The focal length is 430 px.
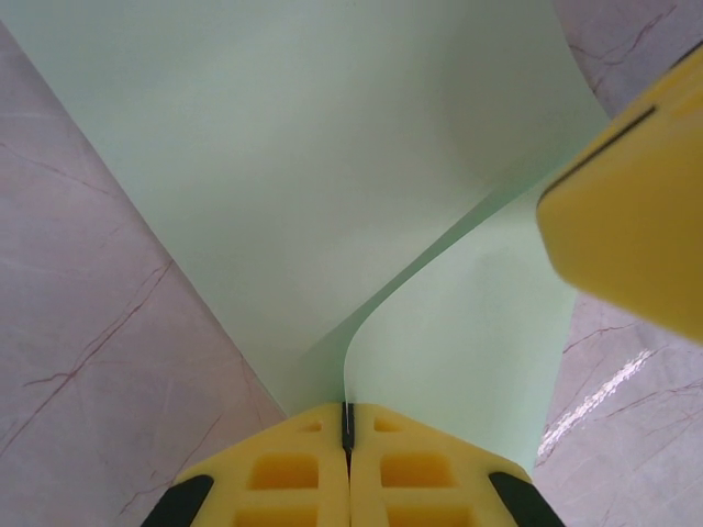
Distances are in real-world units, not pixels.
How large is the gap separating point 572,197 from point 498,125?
4.1cm

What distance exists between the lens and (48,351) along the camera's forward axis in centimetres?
7.8

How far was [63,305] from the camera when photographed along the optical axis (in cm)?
7.8

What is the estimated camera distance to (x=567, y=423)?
111mm

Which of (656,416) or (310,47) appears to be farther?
(656,416)

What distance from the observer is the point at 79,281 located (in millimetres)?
78

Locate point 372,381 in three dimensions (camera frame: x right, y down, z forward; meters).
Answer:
(0.006, 0.026, 0.095)

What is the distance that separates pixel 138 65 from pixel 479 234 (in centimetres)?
7.6

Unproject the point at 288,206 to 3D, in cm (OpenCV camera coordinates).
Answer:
(-1.1, -1.2, 8.7)

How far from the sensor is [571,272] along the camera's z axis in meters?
0.068

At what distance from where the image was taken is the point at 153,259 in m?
0.081

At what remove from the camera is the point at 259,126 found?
0.083 metres

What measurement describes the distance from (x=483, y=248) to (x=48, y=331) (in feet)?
0.293

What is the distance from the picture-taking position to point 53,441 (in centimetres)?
8.0

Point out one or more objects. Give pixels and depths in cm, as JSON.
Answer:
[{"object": "paper", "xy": [309, 165], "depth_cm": 8.7}]

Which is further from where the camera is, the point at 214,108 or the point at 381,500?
the point at 214,108

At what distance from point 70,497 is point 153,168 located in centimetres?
6.5

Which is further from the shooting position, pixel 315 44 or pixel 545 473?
pixel 545 473
